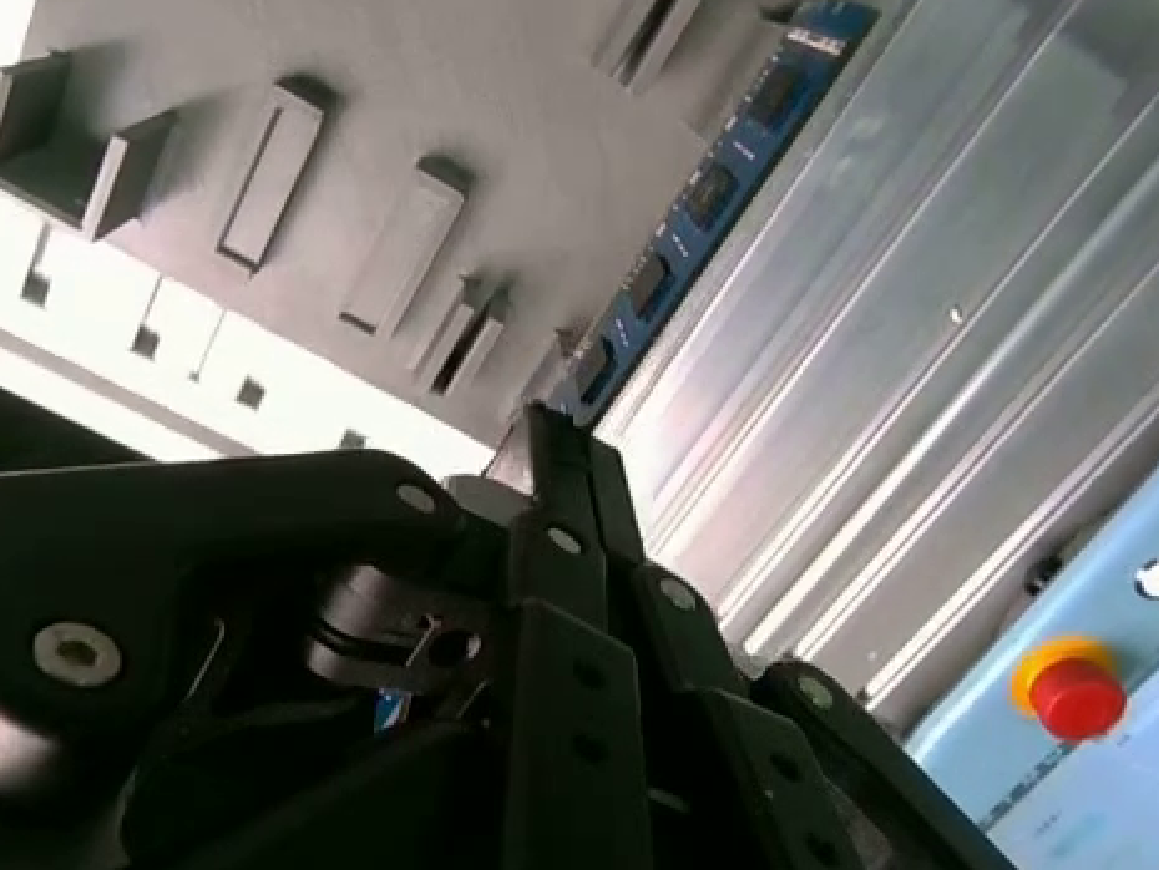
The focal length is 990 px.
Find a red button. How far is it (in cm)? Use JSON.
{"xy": [1077, 699], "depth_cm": 34.1}
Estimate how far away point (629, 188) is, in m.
0.31
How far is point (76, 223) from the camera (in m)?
0.28
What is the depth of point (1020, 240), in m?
0.32
